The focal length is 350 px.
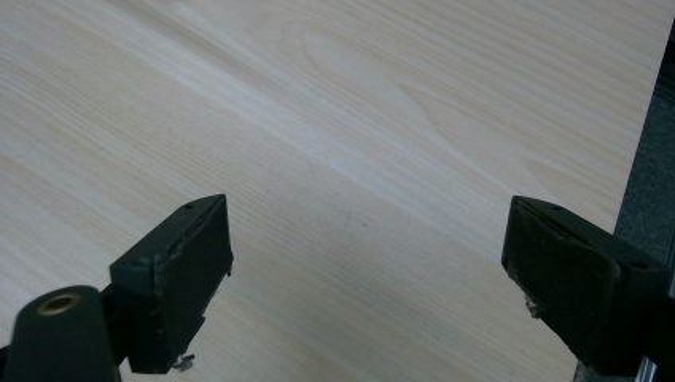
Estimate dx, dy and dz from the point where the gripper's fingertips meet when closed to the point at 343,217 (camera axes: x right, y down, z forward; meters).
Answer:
(-0.006, 0.007, 0.068)

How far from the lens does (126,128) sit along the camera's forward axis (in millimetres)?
185

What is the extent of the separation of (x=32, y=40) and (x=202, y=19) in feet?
0.311

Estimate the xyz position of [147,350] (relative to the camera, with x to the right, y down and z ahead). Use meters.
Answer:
(-0.037, 0.031, 0.067)

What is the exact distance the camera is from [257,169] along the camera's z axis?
0.184 m

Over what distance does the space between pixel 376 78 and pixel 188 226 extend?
0.163 meters

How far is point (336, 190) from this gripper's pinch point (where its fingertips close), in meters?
0.073

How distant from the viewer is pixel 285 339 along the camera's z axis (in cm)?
15.9

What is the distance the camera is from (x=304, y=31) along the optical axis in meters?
0.216

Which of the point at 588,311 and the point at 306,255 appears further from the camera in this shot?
the point at 306,255

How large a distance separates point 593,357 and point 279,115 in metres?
0.170

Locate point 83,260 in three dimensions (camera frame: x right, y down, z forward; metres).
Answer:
(-0.120, 0.033, 0.162)

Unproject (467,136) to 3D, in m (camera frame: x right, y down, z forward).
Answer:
(0.076, -0.032, 0.203)

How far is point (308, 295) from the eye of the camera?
0.545 feet

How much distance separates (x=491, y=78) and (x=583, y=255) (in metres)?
0.179

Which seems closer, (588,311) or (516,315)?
(588,311)

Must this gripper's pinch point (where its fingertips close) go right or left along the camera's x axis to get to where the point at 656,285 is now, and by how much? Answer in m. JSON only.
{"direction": "right", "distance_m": 0.047}

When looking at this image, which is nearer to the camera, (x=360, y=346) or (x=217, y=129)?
(x=360, y=346)

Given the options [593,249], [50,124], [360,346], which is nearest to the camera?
[593,249]

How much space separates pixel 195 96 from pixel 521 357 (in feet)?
0.714

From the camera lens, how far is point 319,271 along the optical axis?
0.170 metres

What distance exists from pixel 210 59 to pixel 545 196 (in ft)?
0.684

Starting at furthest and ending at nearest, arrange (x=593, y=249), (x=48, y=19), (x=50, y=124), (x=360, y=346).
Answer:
(x=48, y=19) > (x=50, y=124) > (x=360, y=346) > (x=593, y=249)

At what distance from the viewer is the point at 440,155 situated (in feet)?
0.646

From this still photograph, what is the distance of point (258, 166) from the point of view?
0.185m

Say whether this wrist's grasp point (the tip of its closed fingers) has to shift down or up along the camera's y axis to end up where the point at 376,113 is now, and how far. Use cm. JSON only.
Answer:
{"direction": "up", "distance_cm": 5.1}

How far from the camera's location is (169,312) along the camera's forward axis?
67 mm
